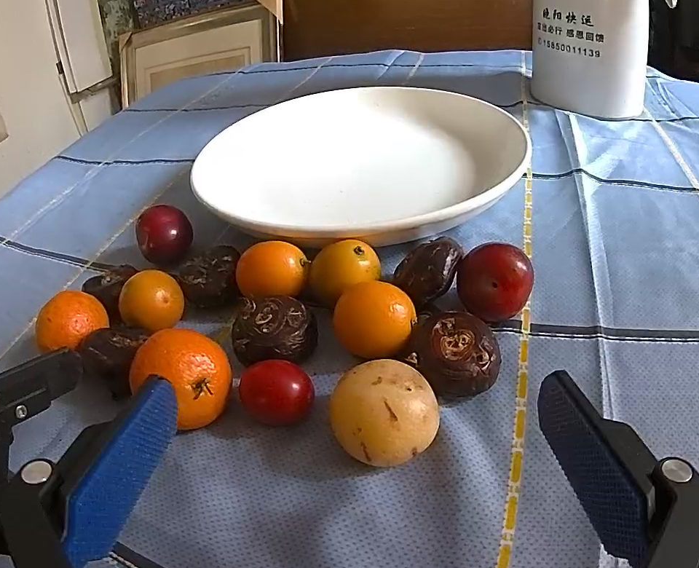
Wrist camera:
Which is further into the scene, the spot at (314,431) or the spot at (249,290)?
The spot at (249,290)
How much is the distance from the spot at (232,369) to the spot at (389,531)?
112 mm
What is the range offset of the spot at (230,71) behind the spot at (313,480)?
557 mm
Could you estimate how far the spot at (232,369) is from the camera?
217 mm
